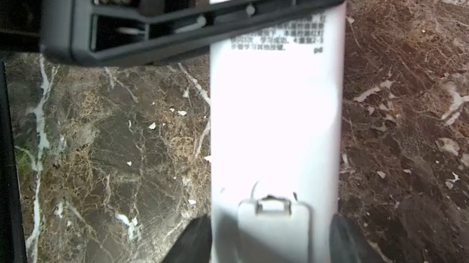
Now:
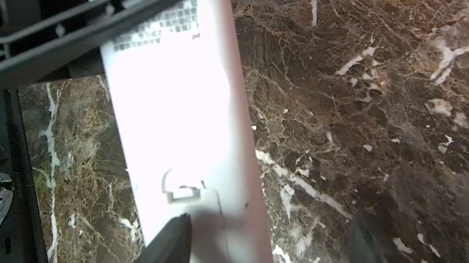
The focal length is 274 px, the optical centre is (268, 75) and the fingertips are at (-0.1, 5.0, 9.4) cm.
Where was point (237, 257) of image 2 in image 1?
out of view
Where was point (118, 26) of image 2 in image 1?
[252, 27]
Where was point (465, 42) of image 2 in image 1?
out of view
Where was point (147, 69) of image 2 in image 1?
[259, 74]
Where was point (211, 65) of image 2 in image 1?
[323, 82]
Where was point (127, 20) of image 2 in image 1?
[263, 23]
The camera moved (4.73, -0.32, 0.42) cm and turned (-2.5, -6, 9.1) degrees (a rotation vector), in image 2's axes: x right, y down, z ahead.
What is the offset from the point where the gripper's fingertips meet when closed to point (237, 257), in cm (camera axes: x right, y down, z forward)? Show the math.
In image 1: out of view, so can't triangulate
Depth by eye ≈ 9.4 cm
Right of the camera ≈ -1.1 cm
Down from the camera ≈ 5.8 cm
Offset = (right, down, depth) − fingertips = (-1.1, 5.8, 9.4) − (-0.1, 5.0, 9.4) = (-1.0, 0.8, 0.0) cm
Is that point where the fingertips would close? yes
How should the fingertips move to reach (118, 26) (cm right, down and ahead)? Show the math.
In image 1: (252, 27)
Lens distortion: small
Corrected for the turn = (252, 27) rotated by (2.5, 6, -9.1) degrees = (272, 16)
Shift in x = 272 − 118 = 154 px
Pixels from centre = 272 − 268 = 4 px
Depth = (focal length × move right − pixels from centre × move ahead) / shift = (274 × 4.73 − 4 × 0.42) / 154 = (1296.02 − 1.68) / 154 = 1294.34 / 154 = 8.4 cm
Right of the camera = (x − centre x) × depth / focal length = (118 − 268) × 8.4 / 274 = -4.6 cm
Down from the camera = (y − centre y) × depth / focal length = (26 − 75) × 8.4 / 274 = -1.5 cm
Offset = (right, down, depth) − fingertips = (-4.6, -1.5, 8.4) − (-0.1, 5.0, 9.4) = (-4.5, -6.5, -1.0) cm
Is that point where the fingertips would close? no
